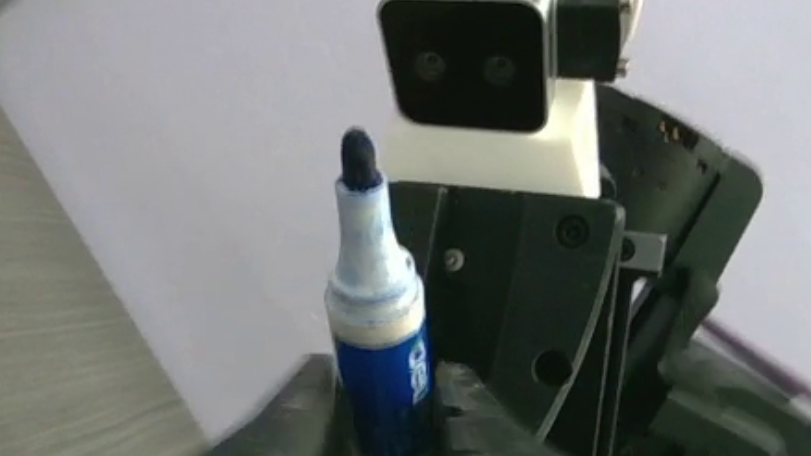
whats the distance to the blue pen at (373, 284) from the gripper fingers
46 mm.

